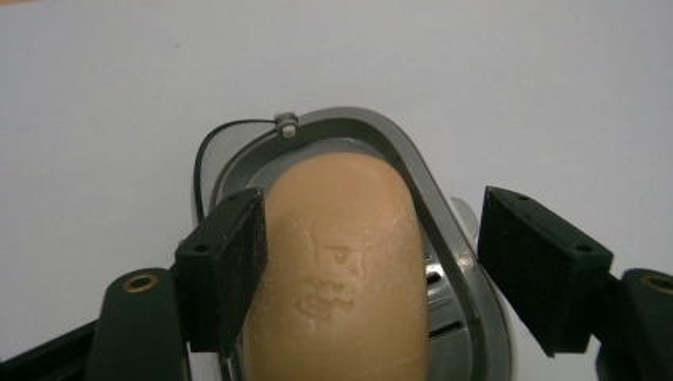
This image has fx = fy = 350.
1. Compared with the surface at (251, 57), is the grey soap dish located at (432, 186) closer to the camera? (yes/no)
Yes.
2. I'd like the distance from the camera to the surface at (164, 108).
Approximately 20.5 centimetres.
